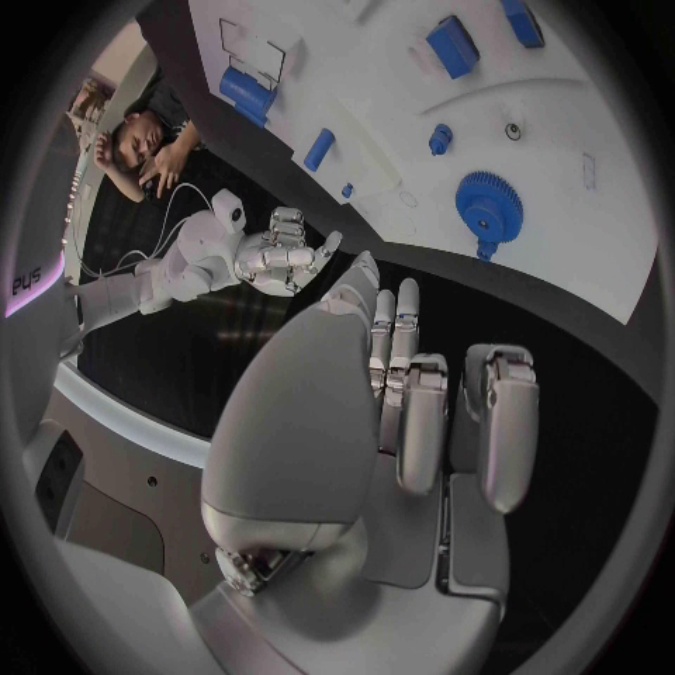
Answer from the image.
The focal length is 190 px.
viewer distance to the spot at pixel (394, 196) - 216 mm
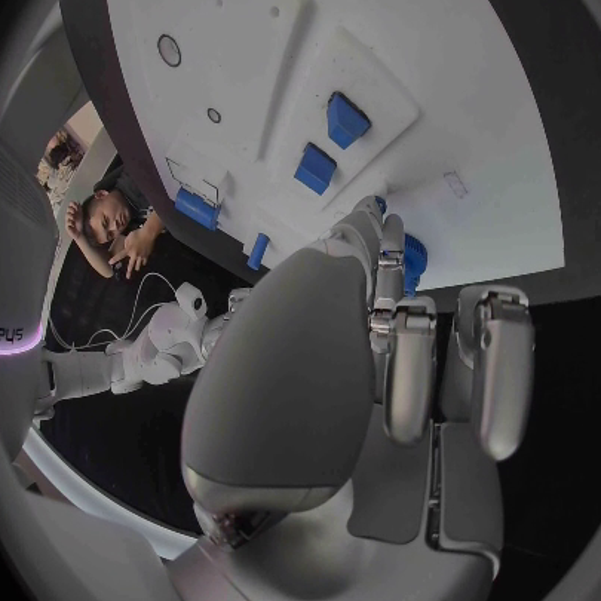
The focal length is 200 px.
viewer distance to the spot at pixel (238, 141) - 131 mm
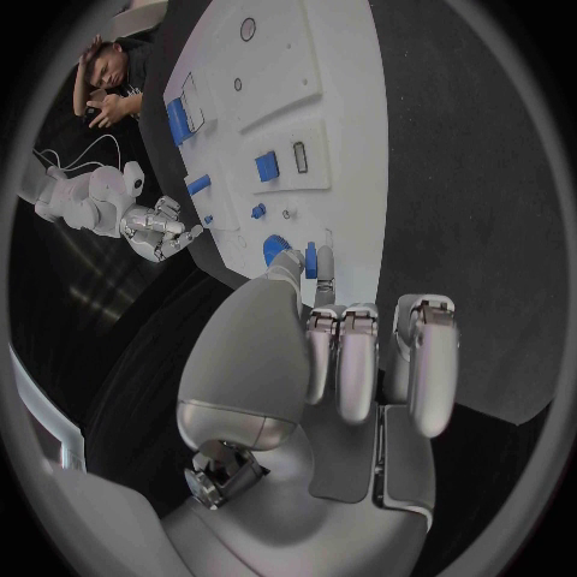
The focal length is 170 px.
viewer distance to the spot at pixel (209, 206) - 275 mm
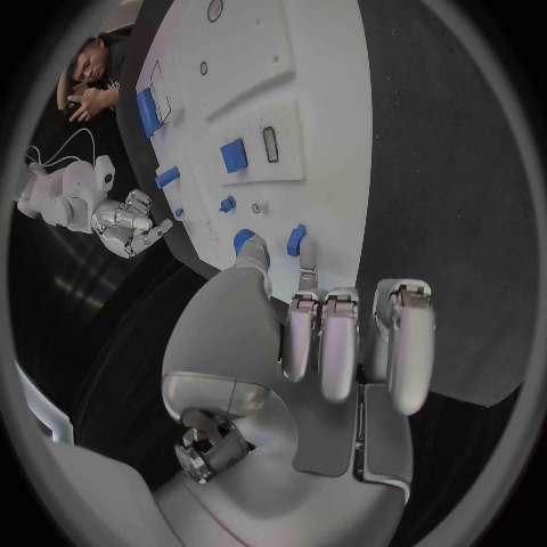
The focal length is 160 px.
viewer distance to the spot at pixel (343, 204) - 114 mm
